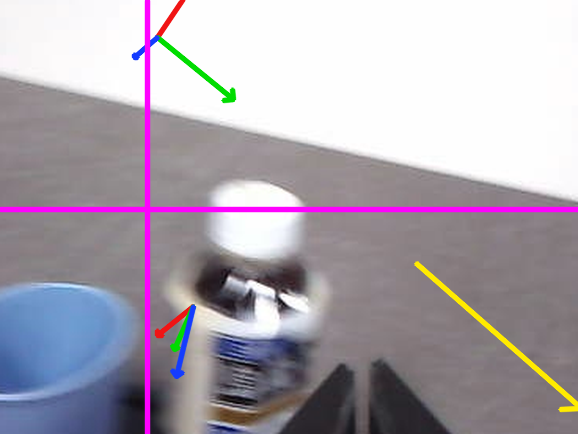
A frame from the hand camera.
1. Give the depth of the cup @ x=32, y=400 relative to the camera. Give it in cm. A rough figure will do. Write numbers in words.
thirty-one centimetres
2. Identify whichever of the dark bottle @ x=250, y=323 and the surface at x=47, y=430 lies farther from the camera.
the surface at x=47, y=430
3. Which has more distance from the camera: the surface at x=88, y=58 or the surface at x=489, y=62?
the surface at x=88, y=58
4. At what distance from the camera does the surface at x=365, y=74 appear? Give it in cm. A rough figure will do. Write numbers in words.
seventy-five centimetres
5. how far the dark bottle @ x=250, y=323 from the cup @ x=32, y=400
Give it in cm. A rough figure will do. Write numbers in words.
eleven centimetres
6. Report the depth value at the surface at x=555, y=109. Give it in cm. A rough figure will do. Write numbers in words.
seventy-one centimetres
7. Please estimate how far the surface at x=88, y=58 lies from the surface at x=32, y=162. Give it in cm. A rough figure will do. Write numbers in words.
nineteen centimetres
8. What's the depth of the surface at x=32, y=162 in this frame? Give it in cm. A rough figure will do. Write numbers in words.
seventy-one centimetres
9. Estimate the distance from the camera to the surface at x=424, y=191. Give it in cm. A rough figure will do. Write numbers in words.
seventy-three centimetres
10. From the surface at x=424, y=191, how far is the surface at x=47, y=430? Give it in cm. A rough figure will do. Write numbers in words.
forty-nine centimetres
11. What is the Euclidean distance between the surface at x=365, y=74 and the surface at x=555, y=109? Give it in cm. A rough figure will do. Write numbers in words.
twenty centimetres
